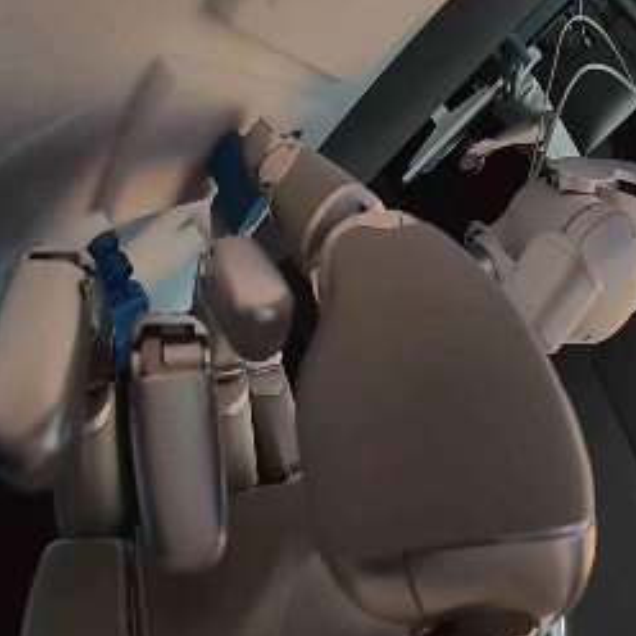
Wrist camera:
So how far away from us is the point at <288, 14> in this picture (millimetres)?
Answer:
Around 85 mm.
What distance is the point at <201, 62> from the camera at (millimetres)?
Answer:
85 mm from the camera.
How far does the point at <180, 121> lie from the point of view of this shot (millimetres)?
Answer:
91 mm from the camera.
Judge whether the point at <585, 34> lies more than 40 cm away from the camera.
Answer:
Yes.
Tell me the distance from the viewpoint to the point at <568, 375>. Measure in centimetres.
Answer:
That's 221.9 cm.
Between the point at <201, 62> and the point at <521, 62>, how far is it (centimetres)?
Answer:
Estimated: 132.9 cm.
